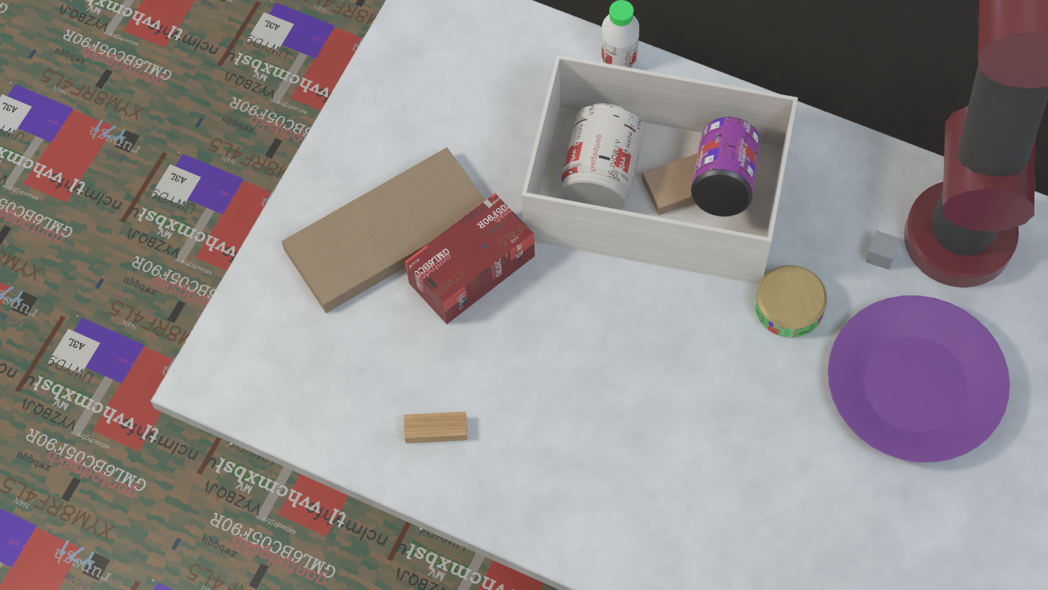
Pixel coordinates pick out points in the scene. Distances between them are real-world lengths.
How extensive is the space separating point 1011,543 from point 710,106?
2.102 ft

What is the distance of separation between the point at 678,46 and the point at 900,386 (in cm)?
98.5

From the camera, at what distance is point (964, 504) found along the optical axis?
213.5cm

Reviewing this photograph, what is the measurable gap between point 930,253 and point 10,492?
162.7cm

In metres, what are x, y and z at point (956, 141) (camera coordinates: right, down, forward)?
(0.494, -0.175, 2.095)

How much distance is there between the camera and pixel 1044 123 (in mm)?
2747

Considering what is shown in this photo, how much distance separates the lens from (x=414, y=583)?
9.766 feet

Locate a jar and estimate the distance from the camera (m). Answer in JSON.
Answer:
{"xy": [602, 156], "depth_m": 2.235}

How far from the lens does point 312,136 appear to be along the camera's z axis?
7.742ft

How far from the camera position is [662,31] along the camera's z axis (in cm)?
299.2

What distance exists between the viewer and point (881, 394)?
86.21 inches

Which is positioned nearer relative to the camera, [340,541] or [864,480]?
[864,480]

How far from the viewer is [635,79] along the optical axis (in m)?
2.266

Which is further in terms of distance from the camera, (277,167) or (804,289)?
(277,167)

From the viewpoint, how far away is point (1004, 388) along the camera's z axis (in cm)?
216.9

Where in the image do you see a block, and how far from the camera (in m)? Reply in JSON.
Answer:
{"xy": [435, 427], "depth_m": 2.169}

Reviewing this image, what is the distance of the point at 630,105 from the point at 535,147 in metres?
0.179

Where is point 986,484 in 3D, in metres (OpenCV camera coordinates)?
(0.541, 0.222, 2.144)

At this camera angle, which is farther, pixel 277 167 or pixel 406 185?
pixel 277 167
